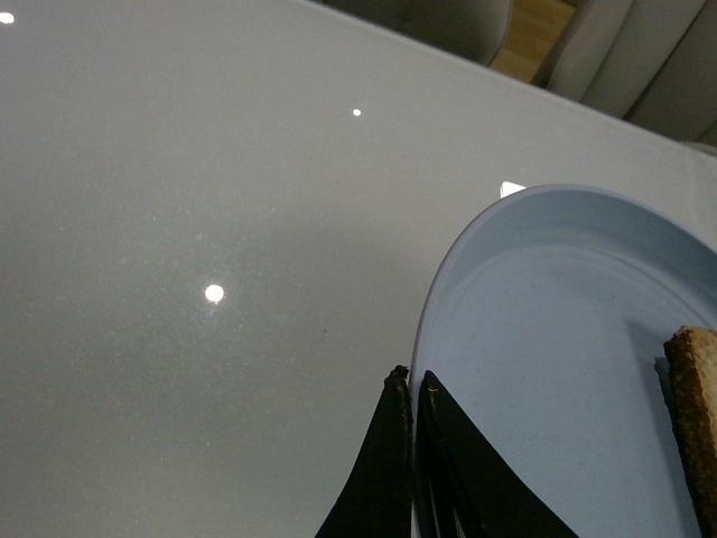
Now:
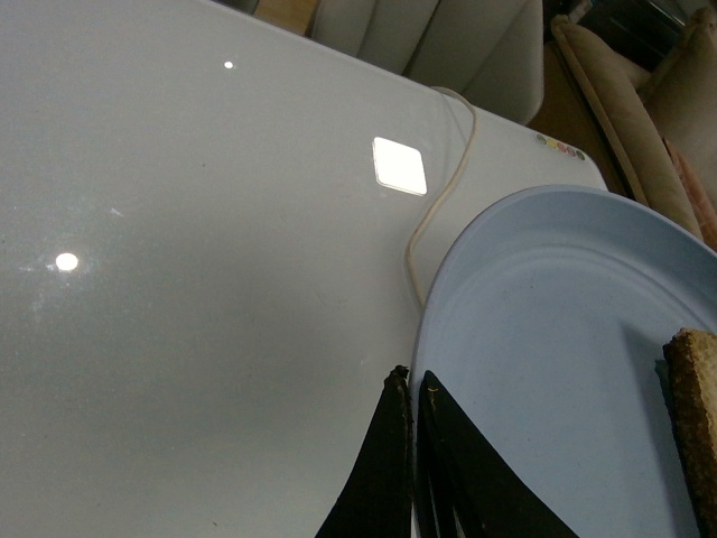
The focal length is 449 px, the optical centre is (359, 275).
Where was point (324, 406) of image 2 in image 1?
out of view
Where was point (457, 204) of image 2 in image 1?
out of view
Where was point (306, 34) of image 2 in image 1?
[535, 85]
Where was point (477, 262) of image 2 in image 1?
moved
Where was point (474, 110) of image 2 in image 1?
out of view
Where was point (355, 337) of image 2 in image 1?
hidden
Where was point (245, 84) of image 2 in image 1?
[504, 143]
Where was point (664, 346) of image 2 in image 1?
moved
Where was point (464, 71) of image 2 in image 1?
[699, 118]
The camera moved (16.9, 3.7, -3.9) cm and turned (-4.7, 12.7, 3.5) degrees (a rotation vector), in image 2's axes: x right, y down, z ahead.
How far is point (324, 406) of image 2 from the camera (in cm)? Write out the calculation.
Same point in image 1: out of view, so can't triangulate
Depth by eye: about 37.9 cm
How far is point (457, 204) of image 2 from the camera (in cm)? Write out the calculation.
Same point in image 1: out of view, so can't triangulate
Depth by eye: about 59.5 cm
